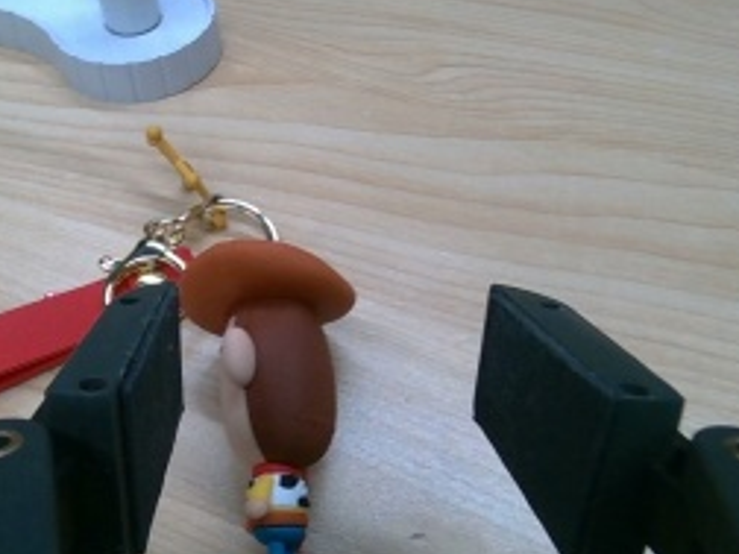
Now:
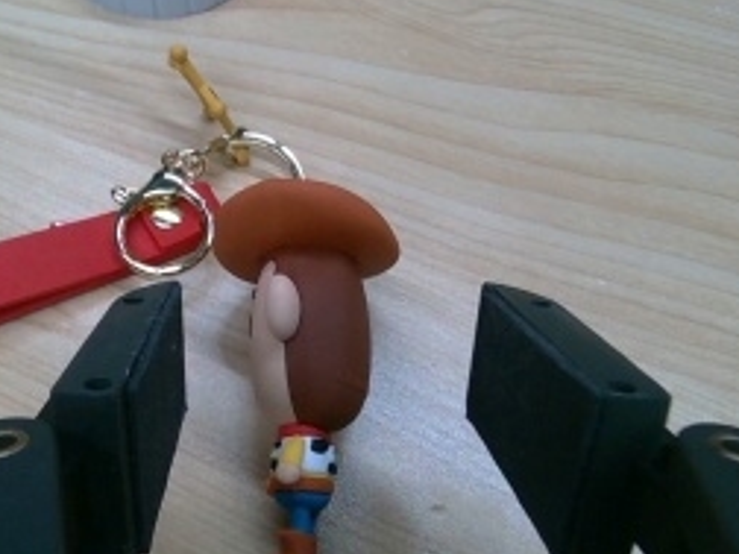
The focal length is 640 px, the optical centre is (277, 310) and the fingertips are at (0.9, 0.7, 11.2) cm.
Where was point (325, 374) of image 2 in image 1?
[288, 415]
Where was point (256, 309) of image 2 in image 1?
[223, 360]
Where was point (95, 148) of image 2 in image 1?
[85, 224]
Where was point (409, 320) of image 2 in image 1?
[381, 360]
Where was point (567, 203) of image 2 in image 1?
[526, 240]
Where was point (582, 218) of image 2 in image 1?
[541, 252]
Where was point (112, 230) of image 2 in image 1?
[101, 296]
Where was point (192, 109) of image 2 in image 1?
[172, 182]
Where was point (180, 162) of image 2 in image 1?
[161, 230]
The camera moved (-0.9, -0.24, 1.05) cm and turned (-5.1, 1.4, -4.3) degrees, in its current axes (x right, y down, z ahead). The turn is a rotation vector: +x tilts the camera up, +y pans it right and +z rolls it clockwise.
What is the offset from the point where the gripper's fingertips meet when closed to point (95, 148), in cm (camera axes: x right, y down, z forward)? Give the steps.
Match in image 1: (85, 224)
Lens distortion: small
Without the rotation = (85, 224) rotated by (5.1, -1.4, 4.3) degrees = (74, 149)
Parallax in x = 74 - 95 = -21 px
Pixels from centre = 74 - 277 = -203 px
Depth = (focal length * move right - pixels from centre * move ahead) / parallax = (640 * (-0.9) - (-203) * 1.05) / (-21) = (-576 - (-213.15)) / (-21) = -362.85 / (-21) = 17.3 cm
Right of the camera = (x - centre x) * depth / focal length = (95 - 277) * 17.3 / 640 = -4.9 cm
Down from the camera = (y - centre y) * depth / focal length = (148 - 310) * 17.3 / 640 = -4.4 cm
From the fingertips = (right, down, depth) - fingertips = (-4.9, -4.4, 17.3) - (0.9, 0.7, 11.2) = (-5.8, -5.1, 6.1) cm
If I closed now, would that point be between the fingertips? no
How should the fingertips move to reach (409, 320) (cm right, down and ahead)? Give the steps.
Match in image 1: (381, 360)
Lens distortion: small
Without the rotation = (381, 360) rotated by (5.1, -1.4, 4.3) degrees = (363, 310)
Parallax in x = 363 - 409 = -46 px
Pixels from centre = 363 - 277 = 86 px
Depth = (focal length * move right - pixels from centre * move ahead) / parallax = (640 * (-0.9) - 86 * 1.05) / (-46) = (-576 - 90.3) / (-46) = -666.3 / (-46) = 14.5 cm
Right of the camera = (x - centre x) * depth / focal length = (409 - 277) * 14.5 / 640 = 3.0 cm
Down from the camera = (y - centre y) * depth / focal length = (320 - 310) * 14.5 / 640 = 0.2 cm
From the fingertips = (right, down, depth) - fingertips = (3.0, 0.2, 14.5) - (0.9, 0.7, 11.2) = (2.1, -0.5, 3.3) cm
If I closed now, would that point be between the fingertips? no
